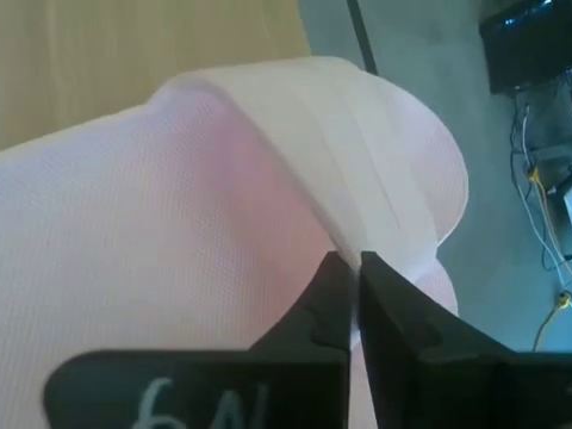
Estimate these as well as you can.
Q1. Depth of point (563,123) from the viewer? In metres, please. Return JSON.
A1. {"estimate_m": 2.354}

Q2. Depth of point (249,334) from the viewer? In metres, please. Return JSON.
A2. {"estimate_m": 0.141}

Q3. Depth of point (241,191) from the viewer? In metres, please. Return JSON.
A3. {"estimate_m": 0.144}

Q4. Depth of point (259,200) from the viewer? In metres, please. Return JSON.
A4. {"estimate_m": 0.142}

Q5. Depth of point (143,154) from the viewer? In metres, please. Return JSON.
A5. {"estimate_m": 0.141}

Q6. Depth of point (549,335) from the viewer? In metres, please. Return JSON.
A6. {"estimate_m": 2.328}

